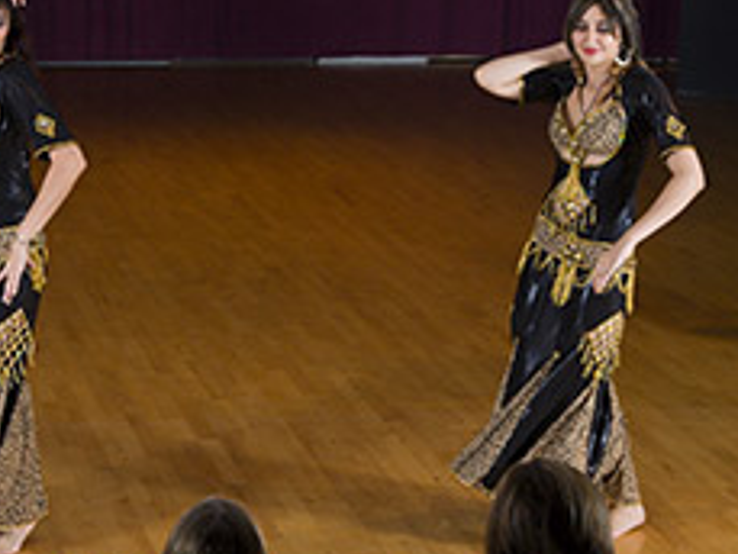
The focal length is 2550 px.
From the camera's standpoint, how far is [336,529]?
6500mm

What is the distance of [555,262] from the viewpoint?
20.9ft

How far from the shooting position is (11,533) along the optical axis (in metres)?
6.24

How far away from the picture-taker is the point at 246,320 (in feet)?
28.3

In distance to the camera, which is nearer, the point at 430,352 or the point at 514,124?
the point at 430,352

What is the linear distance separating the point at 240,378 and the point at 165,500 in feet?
4.05

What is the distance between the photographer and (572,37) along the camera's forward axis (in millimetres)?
6178

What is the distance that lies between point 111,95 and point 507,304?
4.99m

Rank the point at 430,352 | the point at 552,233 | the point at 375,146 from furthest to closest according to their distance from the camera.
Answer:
the point at 375,146 → the point at 430,352 → the point at 552,233

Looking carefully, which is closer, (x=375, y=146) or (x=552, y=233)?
(x=552, y=233)

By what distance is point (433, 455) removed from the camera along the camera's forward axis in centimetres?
715

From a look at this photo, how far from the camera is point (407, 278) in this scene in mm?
9332

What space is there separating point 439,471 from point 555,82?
126 cm

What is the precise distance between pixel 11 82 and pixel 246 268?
361 cm

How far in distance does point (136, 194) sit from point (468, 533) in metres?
4.47

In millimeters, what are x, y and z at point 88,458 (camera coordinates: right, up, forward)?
(-773, -502, 7035)

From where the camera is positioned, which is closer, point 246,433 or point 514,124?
point 246,433

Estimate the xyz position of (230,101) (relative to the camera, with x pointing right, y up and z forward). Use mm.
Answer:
(-729, 924, 13392)

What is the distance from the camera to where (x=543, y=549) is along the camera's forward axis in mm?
3644

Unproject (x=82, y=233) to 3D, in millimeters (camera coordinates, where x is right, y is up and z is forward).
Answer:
(-1117, 169, 9914)

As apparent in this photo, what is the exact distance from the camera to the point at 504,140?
12407mm

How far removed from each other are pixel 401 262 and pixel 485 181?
1755 mm

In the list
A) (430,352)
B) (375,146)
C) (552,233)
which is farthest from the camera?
(375,146)
